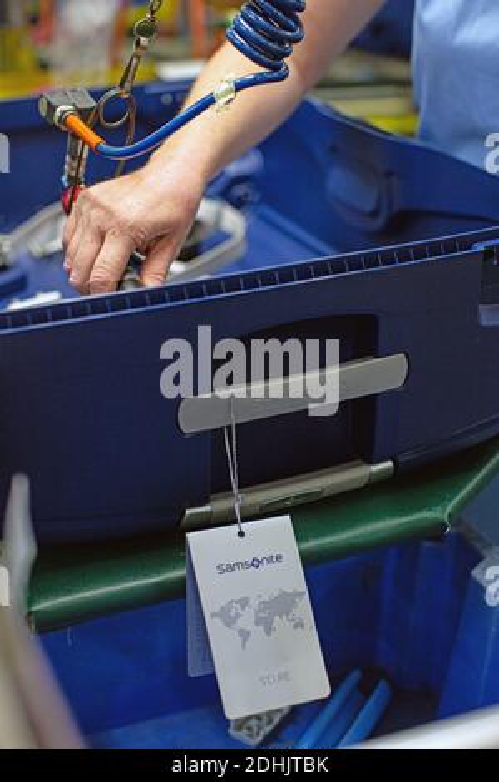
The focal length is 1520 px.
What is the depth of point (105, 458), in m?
1.247
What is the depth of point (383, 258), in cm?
130.0
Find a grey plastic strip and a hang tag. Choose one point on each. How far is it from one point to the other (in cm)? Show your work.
Grey plastic strip: at (271, 408), depth ≈ 128.9 cm
Hang tag: at (258, 618), depth ≈ 127.4 cm
Difference in the image plane ≈ 17.6 cm
Depth difference = 128.9 - 127.4 = 1.5 cm
Total distance = √(difference in the image plane² + depth difference²) = √(17.6² + 1.5²) = 17.7 cm
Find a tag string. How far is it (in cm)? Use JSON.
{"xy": [233, 465], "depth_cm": 130.7}
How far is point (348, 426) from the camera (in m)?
1.376
